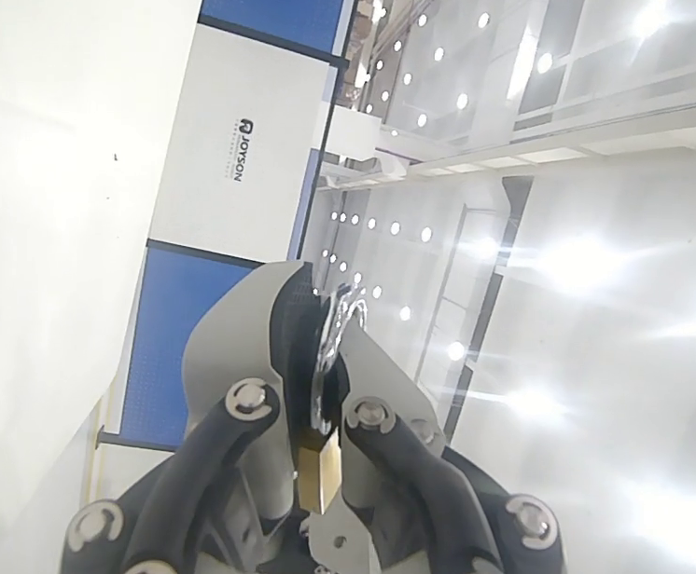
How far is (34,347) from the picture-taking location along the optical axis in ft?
0.987

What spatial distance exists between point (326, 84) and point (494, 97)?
283.8cm

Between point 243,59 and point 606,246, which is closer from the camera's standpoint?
point 243,59

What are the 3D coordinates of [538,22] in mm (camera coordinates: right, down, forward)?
(1915, -2655, 4557)

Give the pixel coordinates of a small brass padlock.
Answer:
(319, 470)

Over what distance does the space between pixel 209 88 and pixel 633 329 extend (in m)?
3.229

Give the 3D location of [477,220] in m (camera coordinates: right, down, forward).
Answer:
(1.406, -0.725, 4.952)

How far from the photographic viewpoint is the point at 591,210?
3.629 metres

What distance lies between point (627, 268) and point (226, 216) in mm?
2831

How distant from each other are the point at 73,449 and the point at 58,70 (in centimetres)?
299.9

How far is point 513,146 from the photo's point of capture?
4.259 meters

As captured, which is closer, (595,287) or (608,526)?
(608,526)

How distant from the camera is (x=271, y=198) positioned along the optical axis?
2942 mm

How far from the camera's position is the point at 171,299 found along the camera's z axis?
2968 millimetres

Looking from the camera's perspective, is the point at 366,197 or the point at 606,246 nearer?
the point at 606,246

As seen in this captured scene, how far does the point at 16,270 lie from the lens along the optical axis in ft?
0.816

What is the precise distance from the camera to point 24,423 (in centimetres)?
31.4

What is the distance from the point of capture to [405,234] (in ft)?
20.507
